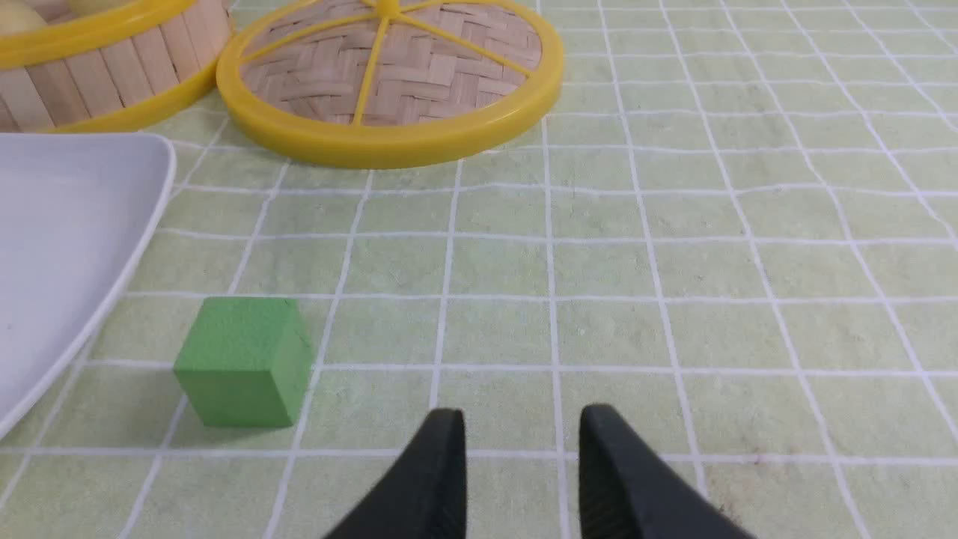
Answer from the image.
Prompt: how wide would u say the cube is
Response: 4.9 cm

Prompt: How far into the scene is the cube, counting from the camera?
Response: 23.1 cm

